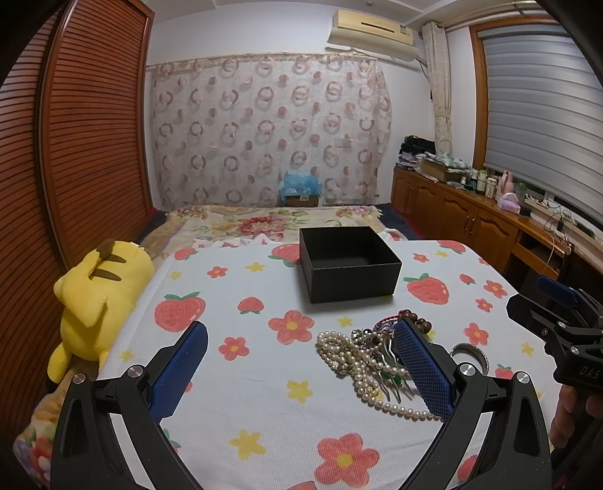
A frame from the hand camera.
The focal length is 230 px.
The surface at (x=245, y=201) is at a depth of 7.0 feet.
The distance of the surface at (x=282, y=132) from the surface at (x=135, y=259) is about 5.9 feet.
From the camera's viewpoint, the farther of the surface at (x=282, y=132) and the surface at (x=130, y=150) is the surface at (x=282, y=132).
